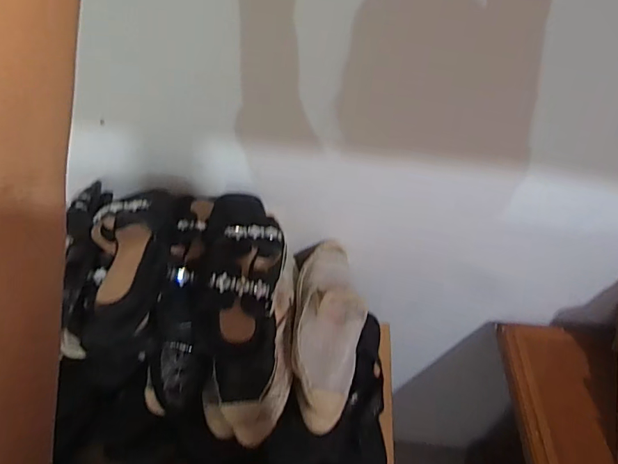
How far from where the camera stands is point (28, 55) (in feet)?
0.40

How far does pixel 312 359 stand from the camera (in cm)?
61.2

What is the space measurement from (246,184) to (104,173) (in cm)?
23.1

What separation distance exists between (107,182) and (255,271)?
12.18 inches

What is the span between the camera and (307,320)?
65.5 centimetres

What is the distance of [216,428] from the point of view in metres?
0.62

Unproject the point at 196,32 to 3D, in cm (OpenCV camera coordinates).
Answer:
(-15.4, -27.3, 62.9)

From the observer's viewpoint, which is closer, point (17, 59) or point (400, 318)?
point (17, 59)

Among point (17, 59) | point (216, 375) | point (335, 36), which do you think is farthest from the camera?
point (216, 375)

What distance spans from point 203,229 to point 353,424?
377mm

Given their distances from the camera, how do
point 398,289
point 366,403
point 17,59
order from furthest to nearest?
point 398,289 → point 366,403 → point 17,59

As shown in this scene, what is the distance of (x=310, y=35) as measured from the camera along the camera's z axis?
56.0 cm

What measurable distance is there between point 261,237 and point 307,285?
118mm

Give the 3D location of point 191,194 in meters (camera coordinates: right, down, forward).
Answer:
(-0.195, -0.063, 0.765)

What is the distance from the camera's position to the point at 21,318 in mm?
137

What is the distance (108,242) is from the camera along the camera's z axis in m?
0.64

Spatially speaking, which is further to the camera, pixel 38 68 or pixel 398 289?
pixel 398 289

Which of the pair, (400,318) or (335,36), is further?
(400,318)

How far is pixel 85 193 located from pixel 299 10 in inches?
16.85

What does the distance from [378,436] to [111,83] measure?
660 mm

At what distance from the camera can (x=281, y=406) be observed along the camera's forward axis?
624mm

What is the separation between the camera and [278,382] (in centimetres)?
63.2

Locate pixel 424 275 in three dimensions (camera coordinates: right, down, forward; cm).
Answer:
(24.5, 9.2, 97.7)
